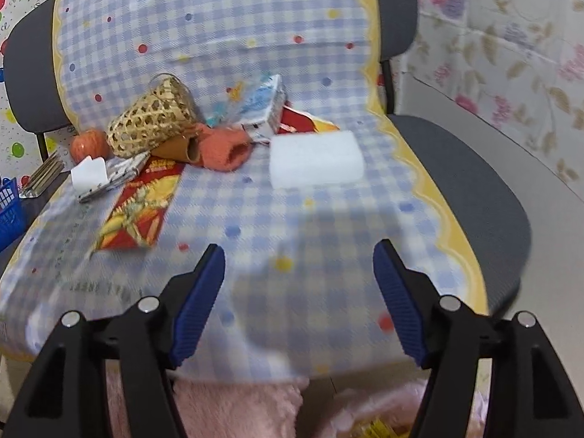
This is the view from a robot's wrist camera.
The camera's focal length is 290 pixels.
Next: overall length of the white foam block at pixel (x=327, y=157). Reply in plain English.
Tip to tip, the white foam block at pixel (x=327, y=157) measures about 10.0 centimetres.

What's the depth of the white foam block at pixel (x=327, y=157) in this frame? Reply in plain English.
The scene depth at the white foam block at pixel (x=327, y=157) is 30.2 centimetres.

